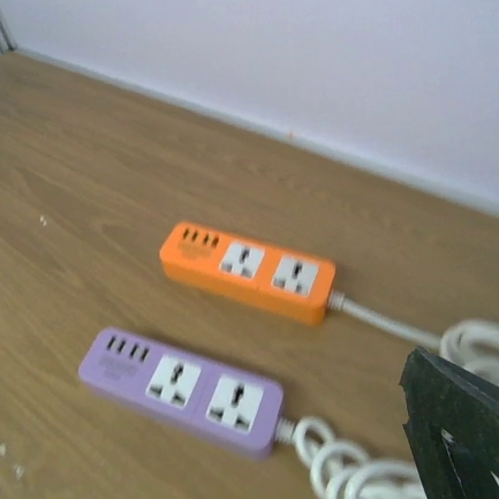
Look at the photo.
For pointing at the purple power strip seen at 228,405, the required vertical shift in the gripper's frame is down.
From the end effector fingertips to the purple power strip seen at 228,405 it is 246 mm.
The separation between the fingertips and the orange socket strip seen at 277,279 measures 303 mm.
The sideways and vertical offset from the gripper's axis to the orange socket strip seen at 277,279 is 74 mm to the right and 139 mm down.
